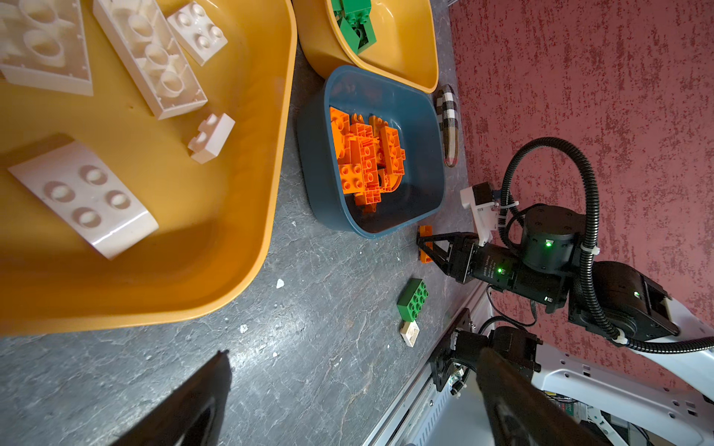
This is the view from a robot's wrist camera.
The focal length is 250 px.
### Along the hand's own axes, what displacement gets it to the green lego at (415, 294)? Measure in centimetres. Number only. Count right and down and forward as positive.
[+10.0, +19.7, +25.1]

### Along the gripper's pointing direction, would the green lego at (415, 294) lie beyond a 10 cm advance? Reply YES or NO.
YES.

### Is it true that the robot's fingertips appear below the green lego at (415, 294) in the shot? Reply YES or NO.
YES.

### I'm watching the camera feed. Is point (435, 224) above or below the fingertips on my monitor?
Above.

